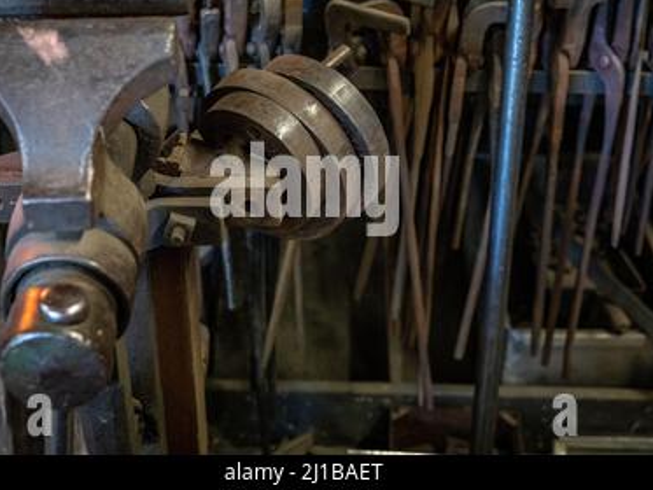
Query: How wide should I open the fingers to get around the stacked pulley wheel? Report lengths in millimetres. Number only.
Result: 128
